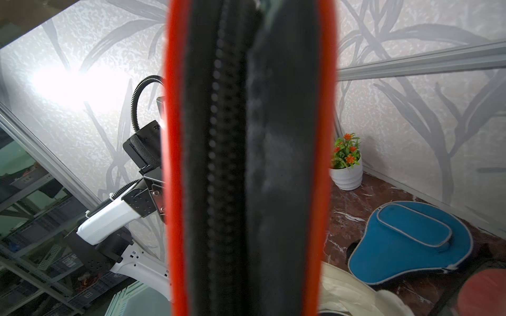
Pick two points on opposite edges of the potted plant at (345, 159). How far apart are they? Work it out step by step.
True size ≈ 20.1 cm
Endpoints: (344, 135), (347, 190)
Size in pixels = √((347 − 344)² + (190 − 135)²) = 55 px
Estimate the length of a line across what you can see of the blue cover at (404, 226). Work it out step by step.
True size ≈ 18.8 cm
Endpoints: (400, 201), (413, 271)
Size in pixels = √((413 − 400)² + (271 − 201)²) = 71 px
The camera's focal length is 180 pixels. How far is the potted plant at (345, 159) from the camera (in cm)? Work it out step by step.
Depth = focal length × true size / size in pixels = 180 × 20.1 / 55 = 65.8 cm
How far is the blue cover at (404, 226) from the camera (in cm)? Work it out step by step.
Depth = focal length × true size / size in pixels = 180 × 18.8 / 71 = 47.7 cm
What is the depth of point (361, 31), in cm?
48.9
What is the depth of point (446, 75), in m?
0.373
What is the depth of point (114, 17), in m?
0.551
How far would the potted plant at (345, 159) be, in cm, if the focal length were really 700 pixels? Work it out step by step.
Depth = focal length × true size / size in pixels = 700 × 20.1 / 55 = 255.8 cm
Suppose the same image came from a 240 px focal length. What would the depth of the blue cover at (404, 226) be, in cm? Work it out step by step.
Depth = focal length × true size / size in pixels = 240 × 18.8 / 71 = 63.5 cm
